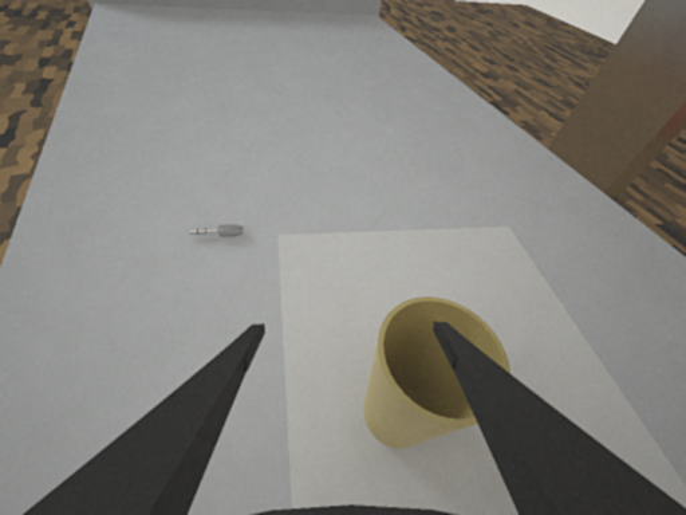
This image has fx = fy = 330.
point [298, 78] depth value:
62 cm
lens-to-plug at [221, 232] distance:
33 cm
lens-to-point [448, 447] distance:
24 cm
